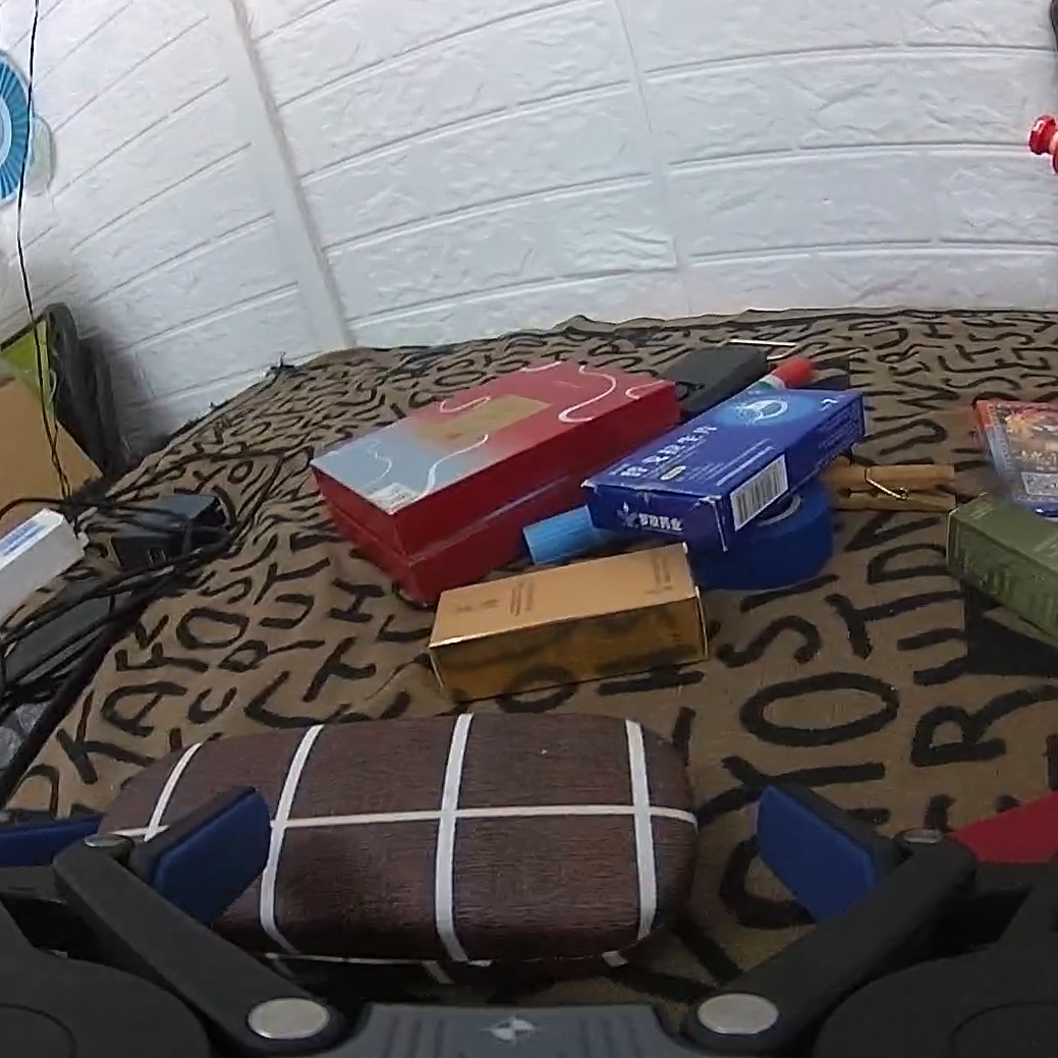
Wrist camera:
From one end to the other, the cardboard box at (605,617) is roughly 3.0 inches.
The width of the cardboard box at (605,617) is 1.4 inches.
The vector from the cardboard box at (605,617) to the dark red box at (435,493) has a length of 3.5 inches.
